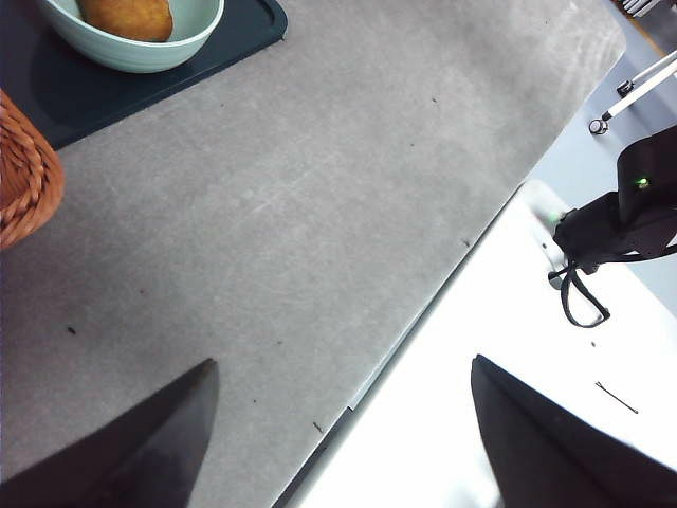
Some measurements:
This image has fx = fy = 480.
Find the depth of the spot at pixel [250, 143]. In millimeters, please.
374 millimeters.
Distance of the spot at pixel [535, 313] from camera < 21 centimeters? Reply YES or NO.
NO.
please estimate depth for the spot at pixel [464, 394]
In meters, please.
0.380 meters.
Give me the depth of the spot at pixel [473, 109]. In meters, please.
0.524 meters.
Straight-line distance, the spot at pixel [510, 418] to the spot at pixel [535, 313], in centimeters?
38.3 centimeters.
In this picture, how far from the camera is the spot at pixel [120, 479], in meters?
0.078 meters.
